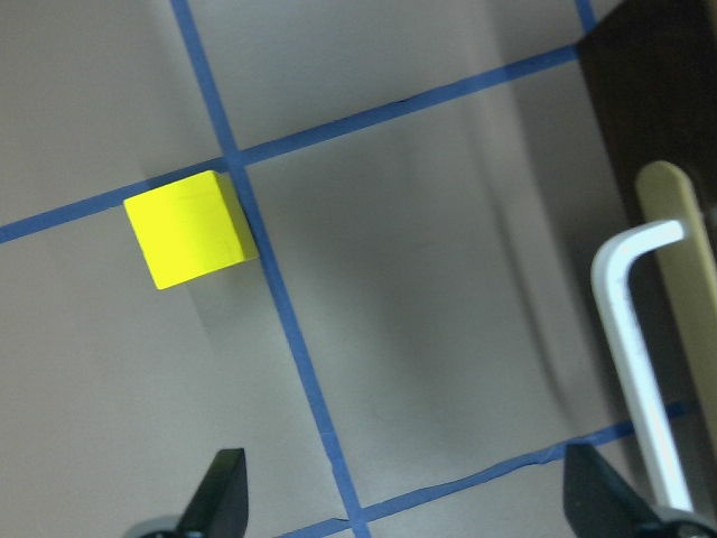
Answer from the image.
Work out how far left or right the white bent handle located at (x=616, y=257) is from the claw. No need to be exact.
Maybe 0.08m right.
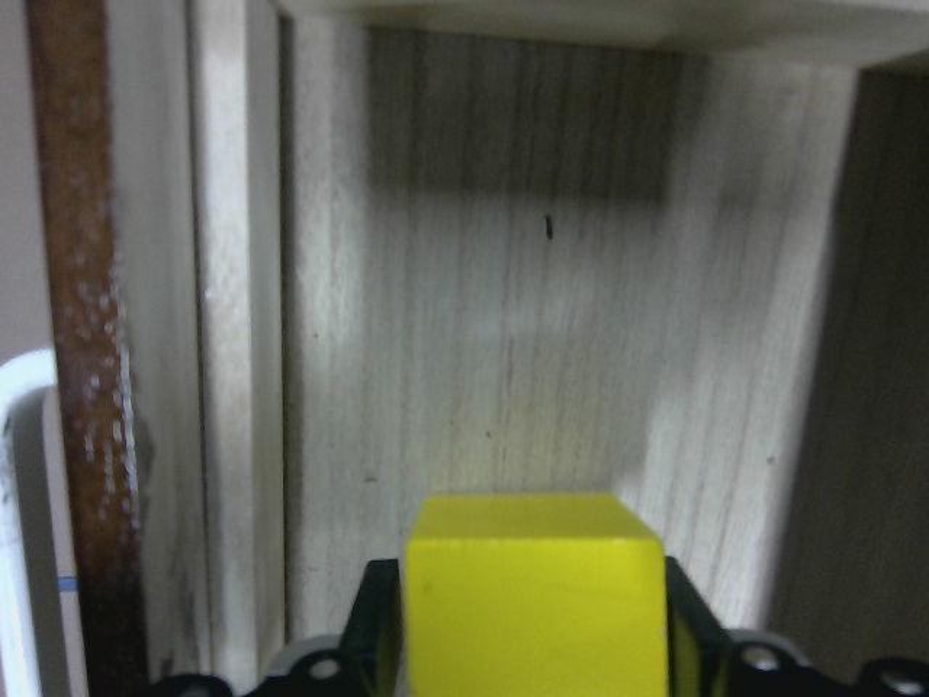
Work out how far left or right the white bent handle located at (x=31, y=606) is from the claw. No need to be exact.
Maybe 0.10m left.
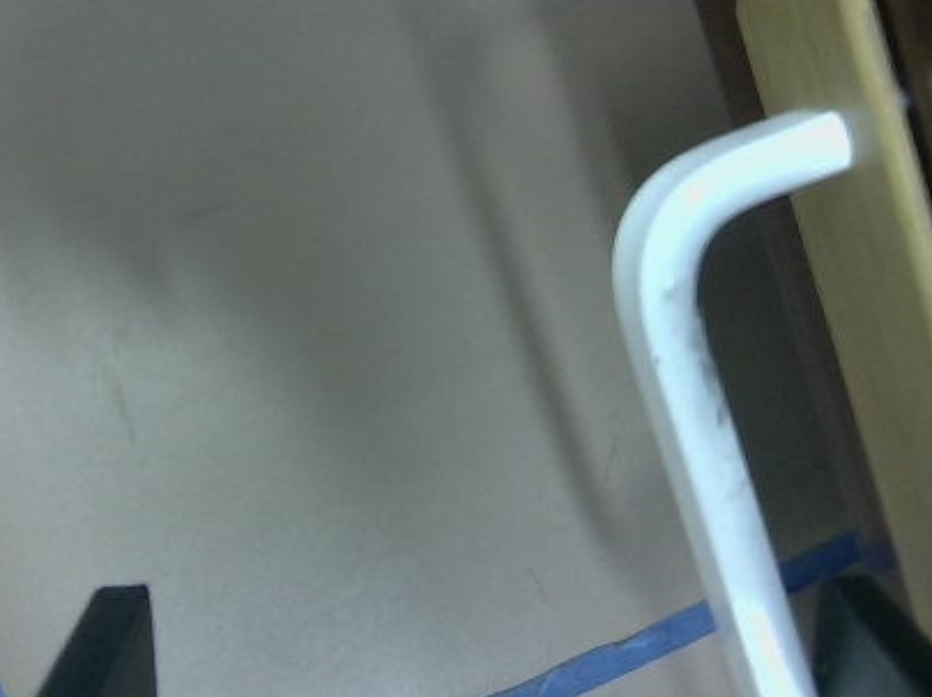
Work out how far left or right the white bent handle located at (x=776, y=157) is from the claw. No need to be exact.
Maybe 0.05m right.
